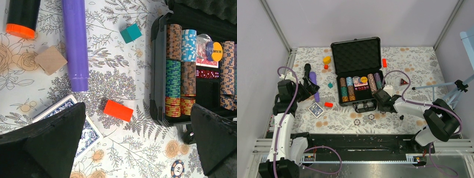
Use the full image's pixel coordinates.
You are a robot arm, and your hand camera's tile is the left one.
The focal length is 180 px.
which way to nudge the arm for the wooden block at x=50, y=59, left or right
Left.
How far forward is the wooden block at x=50, y=59, measured from the fingertips along where the gripper points? Roughly is fine.
0.10 meters.
